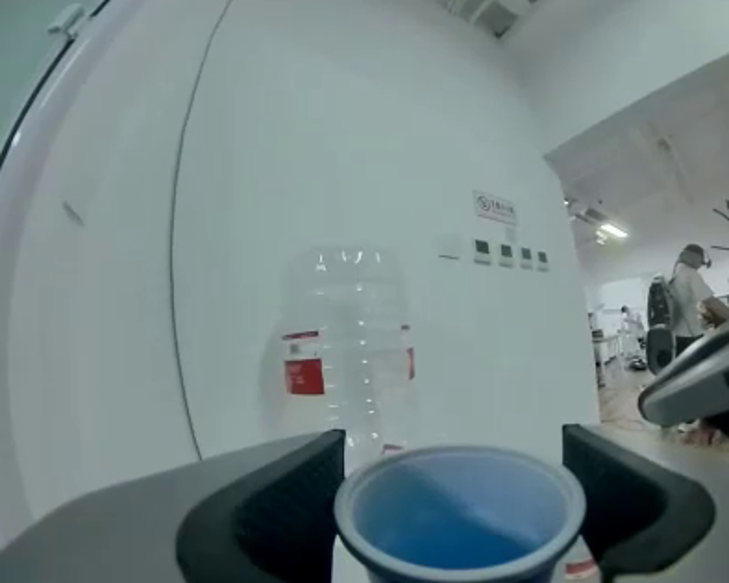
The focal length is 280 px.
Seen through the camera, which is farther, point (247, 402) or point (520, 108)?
point (520, 108)

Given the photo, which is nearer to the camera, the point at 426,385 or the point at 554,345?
the point at 426,385

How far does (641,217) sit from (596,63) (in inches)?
204.46

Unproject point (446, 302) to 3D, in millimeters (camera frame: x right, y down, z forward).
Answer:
(251, 34, 833)

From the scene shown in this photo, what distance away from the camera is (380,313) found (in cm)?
46.5

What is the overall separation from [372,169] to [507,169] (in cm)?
70.8

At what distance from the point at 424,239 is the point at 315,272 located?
0.48 metres

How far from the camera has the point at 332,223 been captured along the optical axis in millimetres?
743

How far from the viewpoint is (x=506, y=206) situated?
41.01 inches

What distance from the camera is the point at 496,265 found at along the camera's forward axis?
3.104 ft

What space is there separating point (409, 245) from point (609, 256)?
6.11 m

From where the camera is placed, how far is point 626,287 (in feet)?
13.37

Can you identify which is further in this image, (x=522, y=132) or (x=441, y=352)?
(x=522, y=132)

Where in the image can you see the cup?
(461, 567)

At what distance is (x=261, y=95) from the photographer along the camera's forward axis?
72.9cm

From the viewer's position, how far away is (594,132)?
1.04 metres

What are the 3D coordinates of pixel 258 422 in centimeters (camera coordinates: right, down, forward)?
(-23.8, 27.6, 58.0)

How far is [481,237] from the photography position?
3.103 ft
